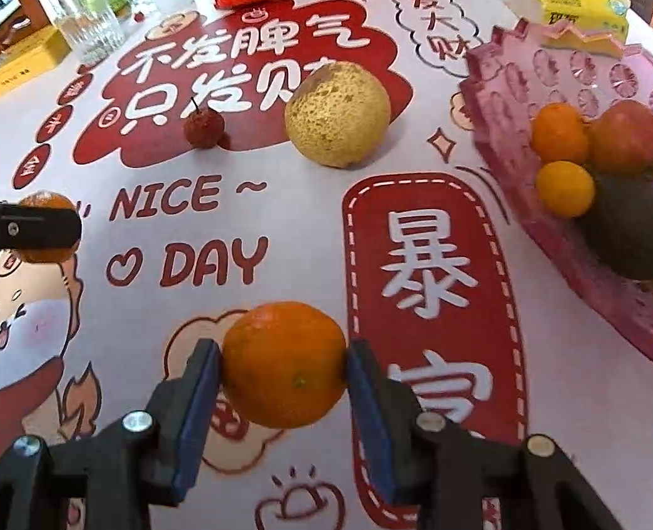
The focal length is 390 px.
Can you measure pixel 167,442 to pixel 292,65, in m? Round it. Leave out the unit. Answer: 0.33
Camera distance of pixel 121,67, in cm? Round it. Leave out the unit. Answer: 37
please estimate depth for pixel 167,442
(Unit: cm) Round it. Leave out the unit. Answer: 7
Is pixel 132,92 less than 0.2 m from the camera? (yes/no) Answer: no
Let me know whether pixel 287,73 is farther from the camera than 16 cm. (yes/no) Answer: yes
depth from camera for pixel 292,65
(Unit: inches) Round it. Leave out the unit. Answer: 13
